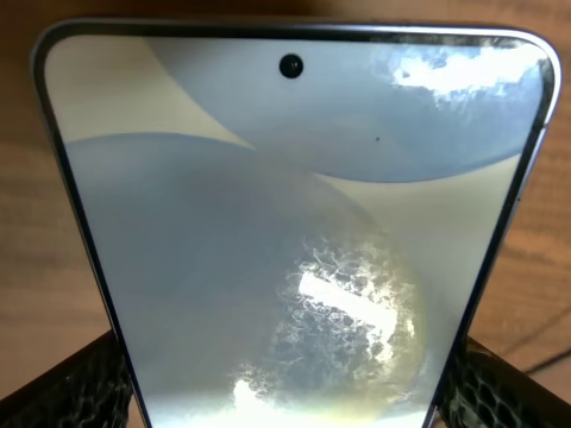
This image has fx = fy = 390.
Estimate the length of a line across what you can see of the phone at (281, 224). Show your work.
Actual size ≈ 7.5 cm
Opposite edges: (78, 221), (505, 229)
Apparent size = √((505 - 78)² + (229 - 221)²) = 427 px
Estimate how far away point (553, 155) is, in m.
0.150
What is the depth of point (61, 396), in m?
0.064
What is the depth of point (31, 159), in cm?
11.1
